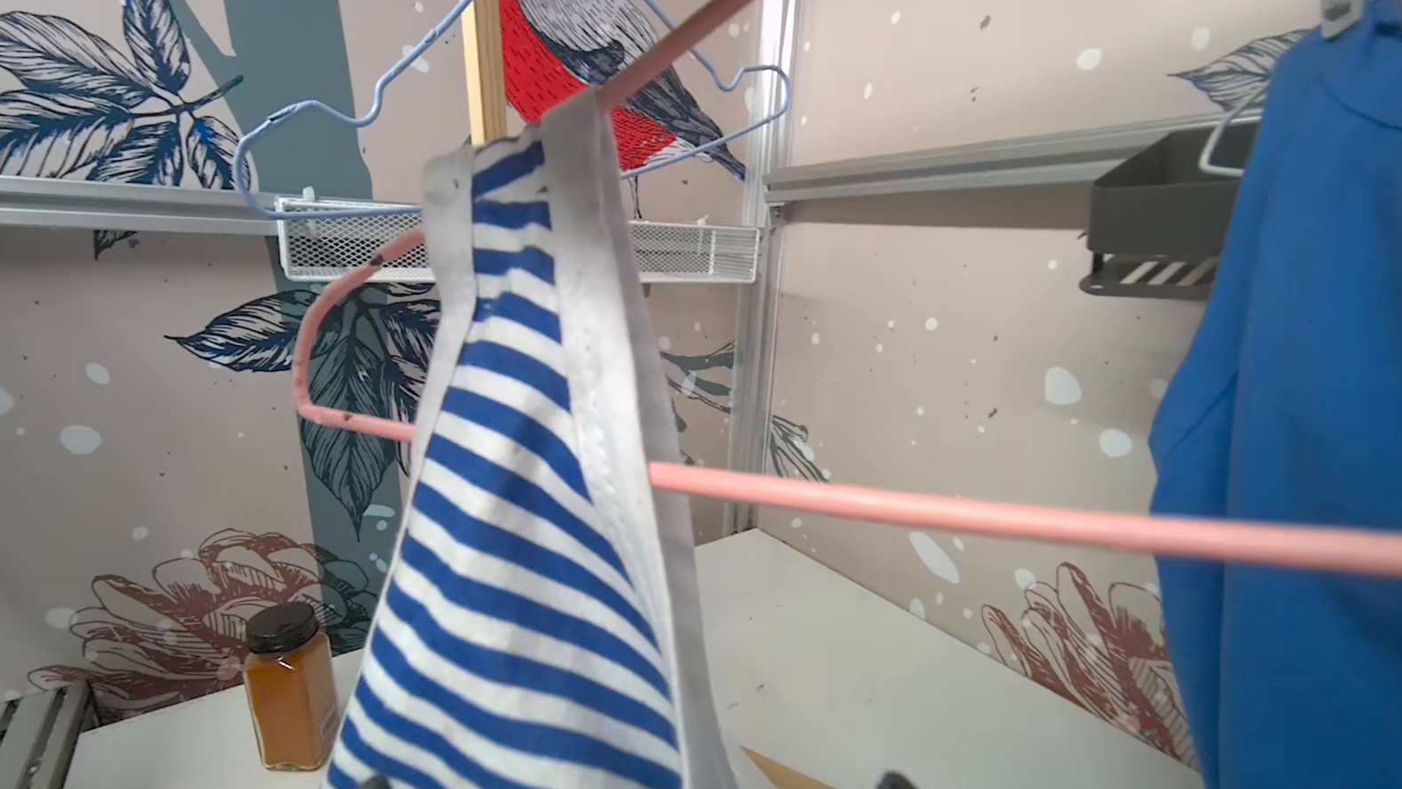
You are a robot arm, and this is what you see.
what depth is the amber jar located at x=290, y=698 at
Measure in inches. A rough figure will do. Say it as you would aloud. Sixteen inches
